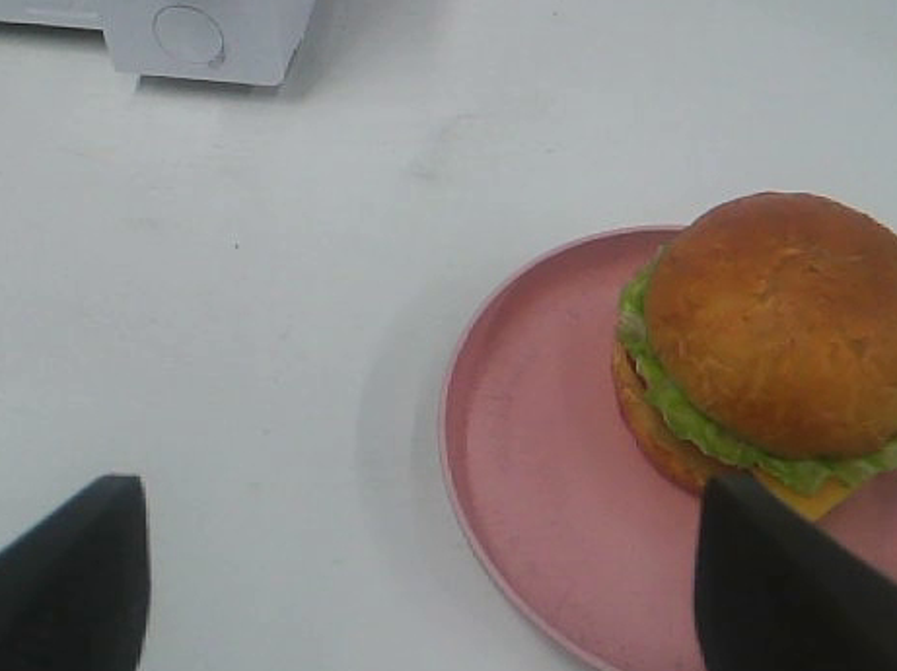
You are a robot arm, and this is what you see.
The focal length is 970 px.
* **the burger along-axis offset from fingertips:** 0.17 m
* **camera-to-pink plate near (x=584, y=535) distance:** 0.36 m
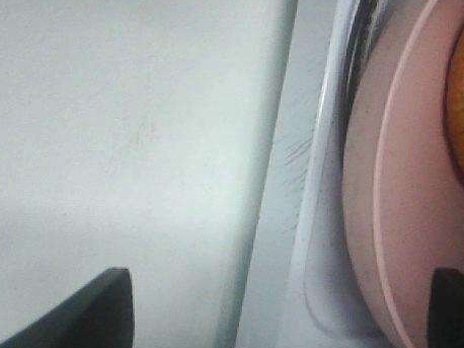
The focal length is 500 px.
* **the pink plate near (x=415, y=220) along-axis offset from fingertips:** 0.10 m
